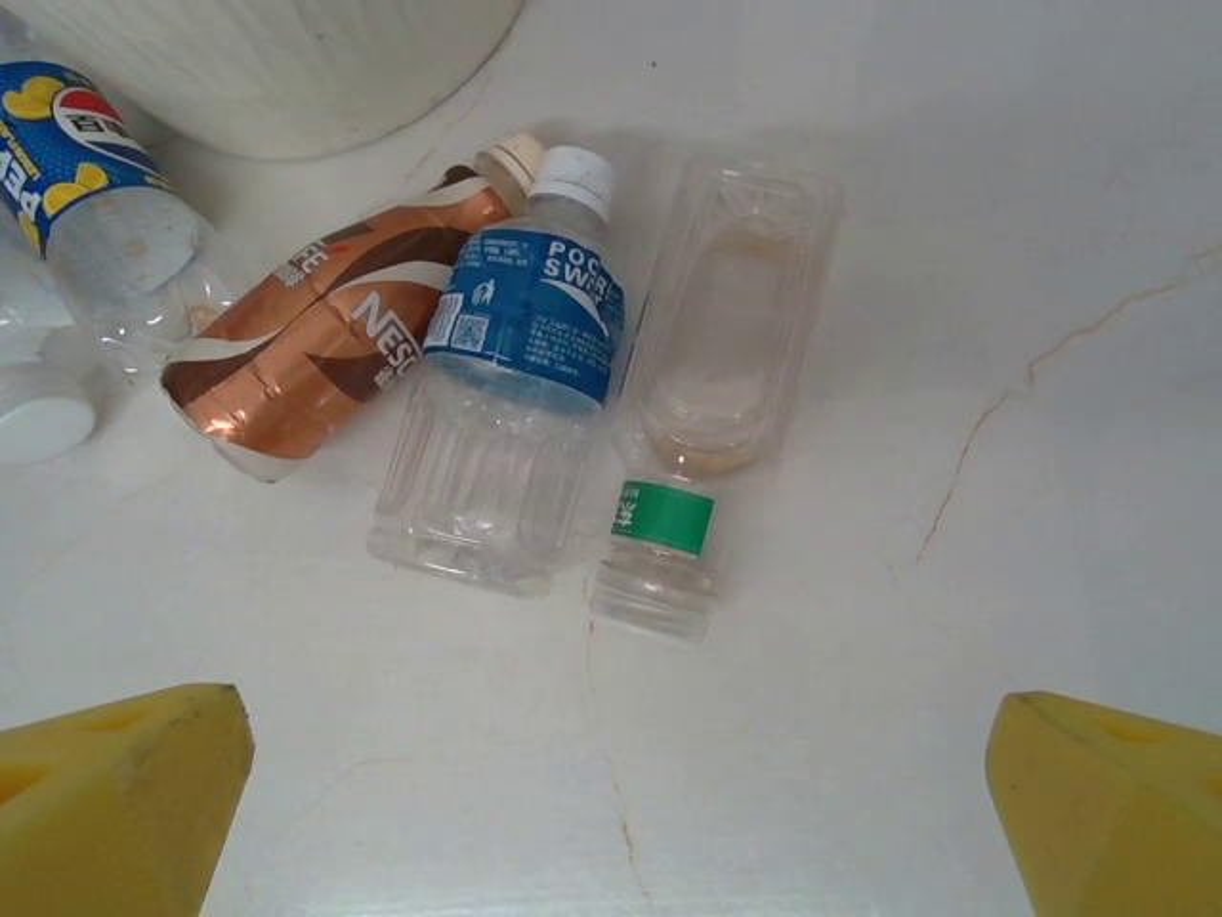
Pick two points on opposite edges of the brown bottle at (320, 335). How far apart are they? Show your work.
Physical size ≈ 15.6 cm
Endpoints: (207, 436), (531, 151)
Apparent size = √((531 − 207)² + (436 − 151)²) = 432 px
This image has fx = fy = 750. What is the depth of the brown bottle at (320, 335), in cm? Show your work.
Depth = focal length × physical size ÷ apparent size = 750 × 15.6 ÷ 432 = 27.1 cm
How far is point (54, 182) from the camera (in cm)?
27.4
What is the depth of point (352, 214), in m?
0.32
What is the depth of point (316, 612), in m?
0.29
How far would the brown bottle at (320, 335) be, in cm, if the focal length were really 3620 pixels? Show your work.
Depth = focal length × physical size ÷ apparent size = 3620 × 15.6 ÷ 432 = 130.7 cm
